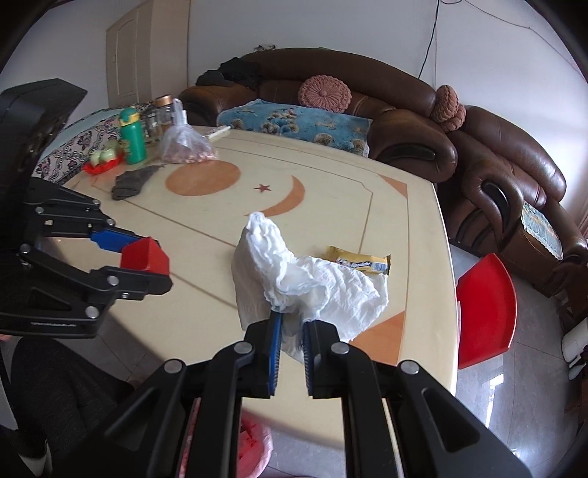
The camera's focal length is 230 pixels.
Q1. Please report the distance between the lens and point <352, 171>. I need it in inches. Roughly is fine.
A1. ~25 in

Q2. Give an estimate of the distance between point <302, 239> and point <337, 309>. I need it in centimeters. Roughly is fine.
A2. ~31 cm

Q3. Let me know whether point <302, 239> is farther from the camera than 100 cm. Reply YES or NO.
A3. NO

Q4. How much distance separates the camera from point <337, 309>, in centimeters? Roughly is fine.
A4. ~10 cm

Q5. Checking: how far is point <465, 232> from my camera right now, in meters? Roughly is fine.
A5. ~1.07 m

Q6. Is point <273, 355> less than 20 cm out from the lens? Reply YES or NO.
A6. YES

